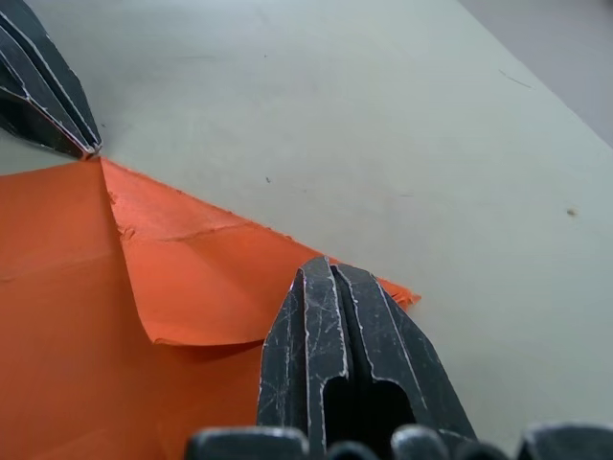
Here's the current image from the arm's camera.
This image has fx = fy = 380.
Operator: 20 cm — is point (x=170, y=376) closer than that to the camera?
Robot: yes
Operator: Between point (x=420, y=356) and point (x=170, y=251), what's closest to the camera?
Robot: point (x=420, y=356)
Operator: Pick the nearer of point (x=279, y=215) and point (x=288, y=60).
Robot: point (x=279, y=215)
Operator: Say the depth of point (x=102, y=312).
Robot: 9.0 cm
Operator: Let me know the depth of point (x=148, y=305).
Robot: 9.1 cm
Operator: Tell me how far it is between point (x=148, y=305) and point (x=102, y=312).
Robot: 1.1 cm
